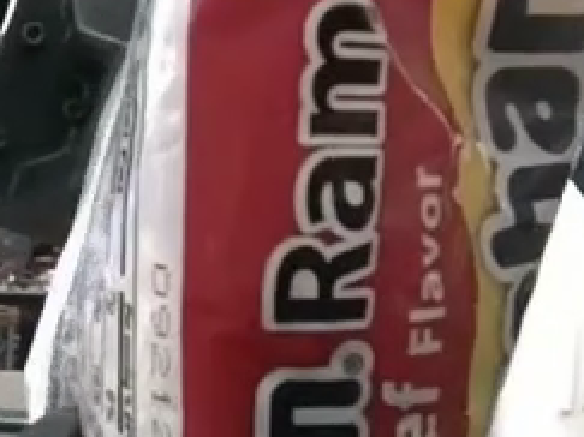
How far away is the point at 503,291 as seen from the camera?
7.2 cm

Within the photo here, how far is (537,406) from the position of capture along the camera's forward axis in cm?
402.4

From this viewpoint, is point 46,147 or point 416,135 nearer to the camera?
point 416,135

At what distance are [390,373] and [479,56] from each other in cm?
2.7

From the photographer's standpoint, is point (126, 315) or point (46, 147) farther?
point (46, 147)

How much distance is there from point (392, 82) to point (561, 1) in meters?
0.017

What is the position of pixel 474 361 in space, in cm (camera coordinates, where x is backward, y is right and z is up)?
(-7.1, 1.6, -1.3)

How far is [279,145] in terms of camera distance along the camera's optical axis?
0.065m

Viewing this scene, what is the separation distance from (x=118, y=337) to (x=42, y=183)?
0.307 feet

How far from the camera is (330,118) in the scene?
66 mm

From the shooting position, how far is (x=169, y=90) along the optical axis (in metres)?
0.065

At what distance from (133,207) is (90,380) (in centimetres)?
2.9

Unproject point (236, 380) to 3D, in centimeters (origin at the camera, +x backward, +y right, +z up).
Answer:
(-6.6, -0.5, -1.4)

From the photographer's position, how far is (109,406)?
8.1 centimetres

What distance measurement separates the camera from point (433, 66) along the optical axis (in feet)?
0.224

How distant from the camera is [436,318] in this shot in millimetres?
69

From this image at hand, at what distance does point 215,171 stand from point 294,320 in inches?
0.56

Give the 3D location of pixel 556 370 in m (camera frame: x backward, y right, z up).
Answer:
(-4.019, 1.264, -0.755)

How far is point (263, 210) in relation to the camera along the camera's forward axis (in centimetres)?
6.5

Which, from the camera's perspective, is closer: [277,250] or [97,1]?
[277,250]

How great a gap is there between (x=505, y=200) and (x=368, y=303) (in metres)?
0.015
